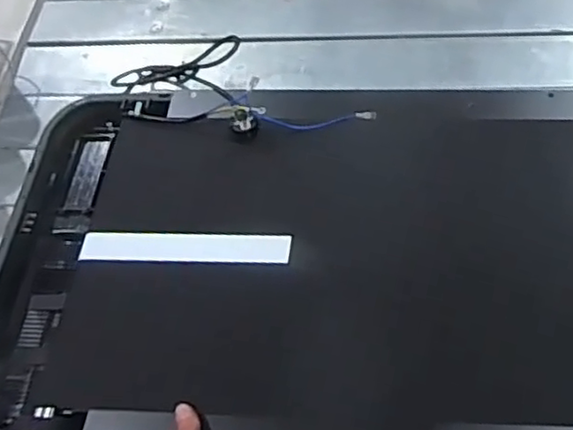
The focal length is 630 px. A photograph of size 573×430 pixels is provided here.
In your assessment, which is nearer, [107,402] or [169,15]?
[107,402]

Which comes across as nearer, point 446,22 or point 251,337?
point 251,337

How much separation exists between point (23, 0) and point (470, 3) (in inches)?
31.92

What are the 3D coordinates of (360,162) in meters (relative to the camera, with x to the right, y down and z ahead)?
(0.099, -0.069, 0.819)

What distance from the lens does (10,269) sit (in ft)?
3.015

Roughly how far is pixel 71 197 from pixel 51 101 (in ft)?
0.649

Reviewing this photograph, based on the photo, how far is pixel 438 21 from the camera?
38.12 inches

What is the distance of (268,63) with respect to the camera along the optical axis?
1.023m

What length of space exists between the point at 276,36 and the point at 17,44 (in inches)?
17.95

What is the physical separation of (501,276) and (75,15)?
0.854m

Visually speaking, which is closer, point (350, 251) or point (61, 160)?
point (350, 251)

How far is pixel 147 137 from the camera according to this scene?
904 millimetres

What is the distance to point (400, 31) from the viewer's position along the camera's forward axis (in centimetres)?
97.8

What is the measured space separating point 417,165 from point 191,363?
1.193 ft

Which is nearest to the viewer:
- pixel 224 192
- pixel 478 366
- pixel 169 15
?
pixel 478 366

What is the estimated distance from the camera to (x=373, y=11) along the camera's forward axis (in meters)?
1.001

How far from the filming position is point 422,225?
31.33 inches

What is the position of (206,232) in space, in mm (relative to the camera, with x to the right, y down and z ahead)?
(-97, 20, 866)

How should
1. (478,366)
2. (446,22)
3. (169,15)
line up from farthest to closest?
(169,15) > (446,22) > (478,366)

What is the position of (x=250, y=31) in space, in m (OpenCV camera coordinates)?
(-0.055, -0.305, 1.049)

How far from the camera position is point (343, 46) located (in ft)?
3.201

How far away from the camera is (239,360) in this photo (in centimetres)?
80.6

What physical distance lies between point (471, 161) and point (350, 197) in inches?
6.53
